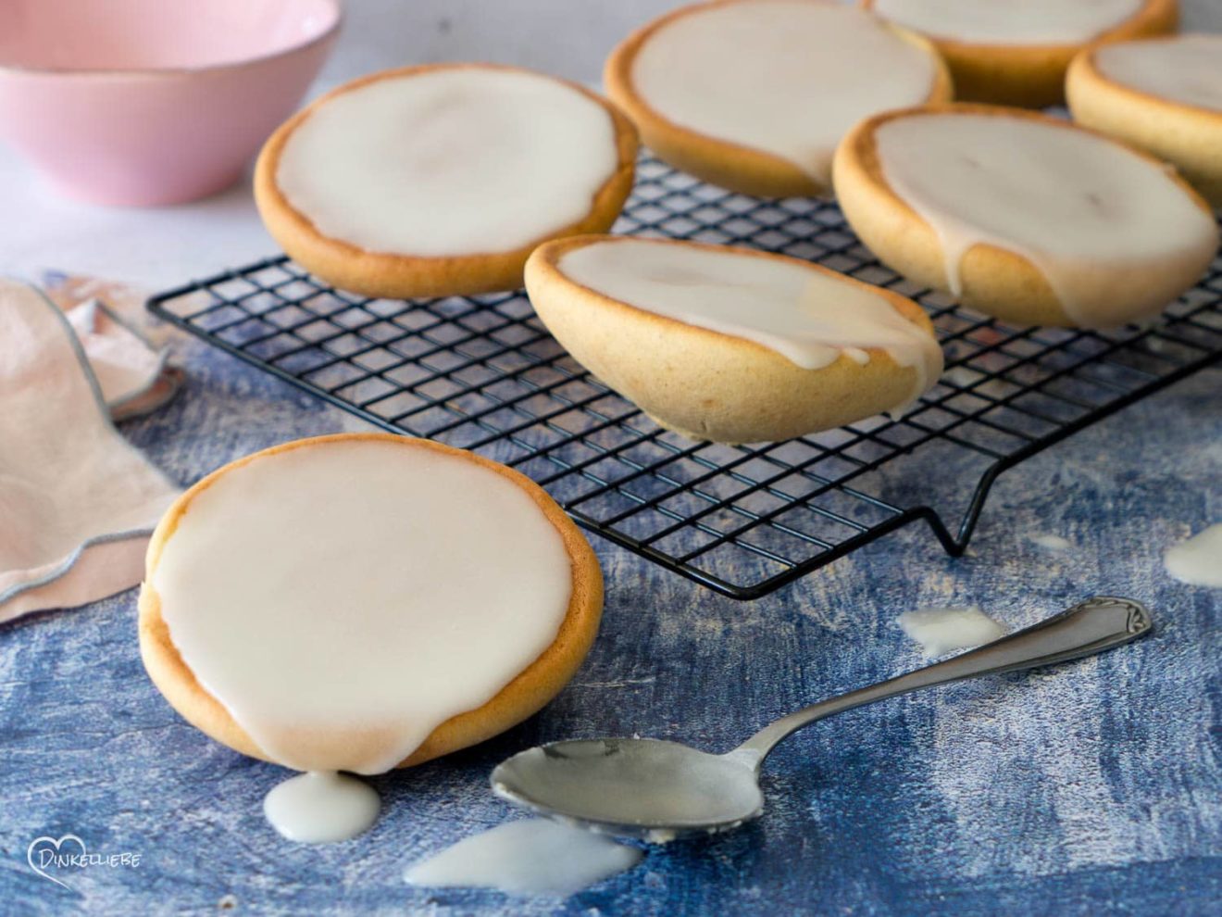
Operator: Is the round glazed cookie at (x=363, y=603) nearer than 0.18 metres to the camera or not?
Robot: No.
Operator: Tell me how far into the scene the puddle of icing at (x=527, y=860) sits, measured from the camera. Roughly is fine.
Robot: Close to 0.40 metres.
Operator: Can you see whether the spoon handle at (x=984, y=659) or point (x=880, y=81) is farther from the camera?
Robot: Point (x=880, y=81), it's more distant.
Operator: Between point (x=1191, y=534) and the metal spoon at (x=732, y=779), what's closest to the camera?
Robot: Pretty sure it's the metal spoon at (x=732, y=779).
